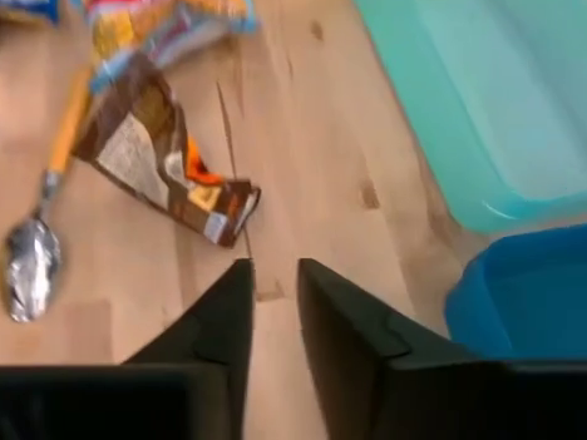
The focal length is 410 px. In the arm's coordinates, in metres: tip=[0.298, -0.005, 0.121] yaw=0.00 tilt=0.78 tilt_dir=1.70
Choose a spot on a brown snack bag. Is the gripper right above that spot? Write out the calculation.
Brown snack bag: at (163, 171)
Spot straight below the gripper: (291, 338)
Offset right in the image ≈ -0.067 m
Offset up in the image ≈ 0.086 m
Image right, in the arm's axes = (cos(yaw), sin(yaw)) = (cos(0.00), sin(0.00)) = (1.000, 0.000)
Image up, in the arm's axes = (-sin(yaw), cos(yaw)) = (0.000, 1.000)
Move = offset right * image right + offset up * image up = -0.067 * (1.000, 0.000) + 0.086 * (0.000, 1.000) = (-0.067, 0.086) m
Target = tip + move = (0.298, -0.005) + (-0.067, 0.086) = (0.231, 0.081) m
Distance to move = sqrt((-0.067)^2 + 0.086^2) = 0.109 m
Lined up (within 0.02 m)? 0.109 >= 0.02, so no
